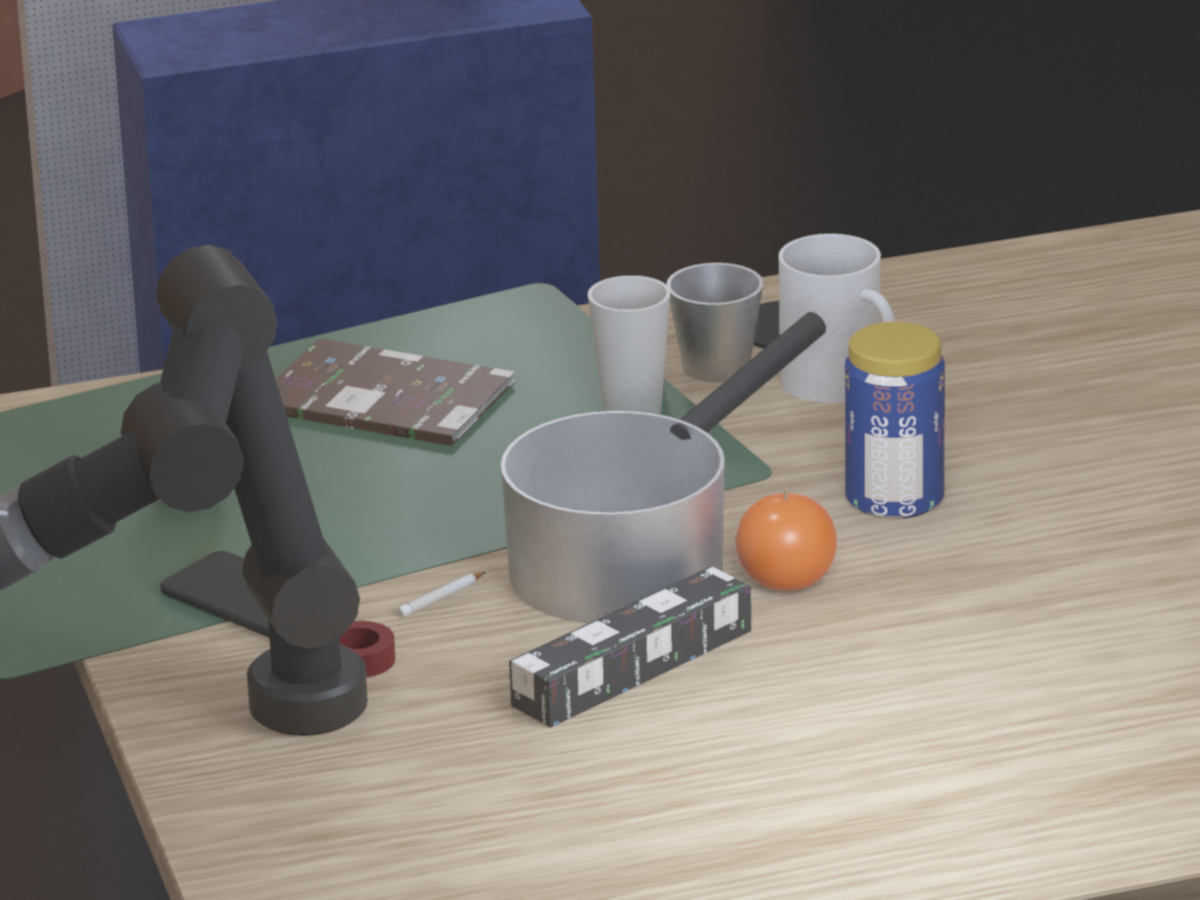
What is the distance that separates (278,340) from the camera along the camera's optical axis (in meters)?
5.41

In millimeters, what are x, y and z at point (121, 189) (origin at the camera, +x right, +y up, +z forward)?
(-570, 310, 5676)

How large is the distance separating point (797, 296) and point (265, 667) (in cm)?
63.6

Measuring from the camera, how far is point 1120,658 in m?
3.53

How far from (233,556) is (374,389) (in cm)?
29.7

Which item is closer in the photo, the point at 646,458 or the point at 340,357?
the point at 646,458

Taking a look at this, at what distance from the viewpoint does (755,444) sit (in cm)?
385.2

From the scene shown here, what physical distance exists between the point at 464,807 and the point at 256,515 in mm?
255

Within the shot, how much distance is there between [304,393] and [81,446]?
0.627 feet

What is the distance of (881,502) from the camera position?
3721 mm

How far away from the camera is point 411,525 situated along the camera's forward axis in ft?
12.28

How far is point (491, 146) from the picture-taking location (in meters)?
5.38

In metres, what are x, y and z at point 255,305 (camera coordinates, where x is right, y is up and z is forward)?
(-0.238, 0.100, 3.298)

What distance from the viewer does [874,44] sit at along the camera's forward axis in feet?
23.11

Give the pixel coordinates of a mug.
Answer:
(837,297)

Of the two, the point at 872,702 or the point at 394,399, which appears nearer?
the point at 872,702

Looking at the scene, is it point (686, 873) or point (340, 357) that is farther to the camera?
point (340, 357)

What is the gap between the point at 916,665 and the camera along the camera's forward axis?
352.9cm

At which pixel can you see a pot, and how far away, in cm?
(625, 477), 372.0 cm
